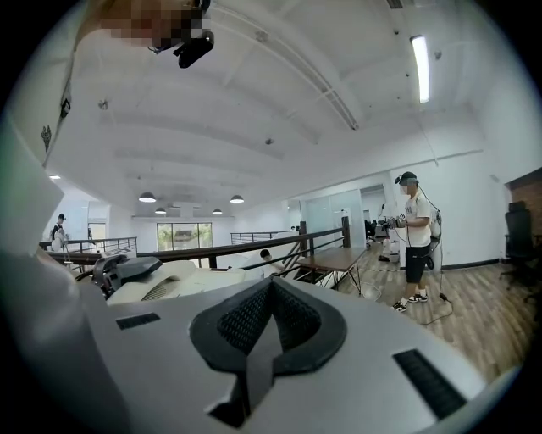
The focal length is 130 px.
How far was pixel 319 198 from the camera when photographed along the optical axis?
5.257 m

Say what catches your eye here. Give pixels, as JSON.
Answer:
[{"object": "telephone", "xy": [168, 286]}]

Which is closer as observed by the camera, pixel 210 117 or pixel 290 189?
pixel 210 117

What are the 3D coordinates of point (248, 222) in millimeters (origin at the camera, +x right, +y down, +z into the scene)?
(-1183, 361, 6382)

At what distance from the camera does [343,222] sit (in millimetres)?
2783

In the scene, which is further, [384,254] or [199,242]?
[199,242]

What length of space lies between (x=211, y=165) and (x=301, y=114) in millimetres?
3397

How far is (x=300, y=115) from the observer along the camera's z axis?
2500 mm

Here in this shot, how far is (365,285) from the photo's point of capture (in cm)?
177.2

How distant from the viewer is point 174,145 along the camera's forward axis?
2.907 metres

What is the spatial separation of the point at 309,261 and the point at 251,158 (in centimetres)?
400.2

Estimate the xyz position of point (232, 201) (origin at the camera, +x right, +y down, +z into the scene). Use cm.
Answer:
(-151.6, -54.1, 476.5)

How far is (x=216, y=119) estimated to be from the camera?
2430mm

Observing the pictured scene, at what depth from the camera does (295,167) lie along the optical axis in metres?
4.084

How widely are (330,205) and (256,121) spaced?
156.67 inches

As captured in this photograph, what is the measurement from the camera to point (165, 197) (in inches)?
216.46

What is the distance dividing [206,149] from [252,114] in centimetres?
193.6

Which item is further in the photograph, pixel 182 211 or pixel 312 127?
pixel 182 211
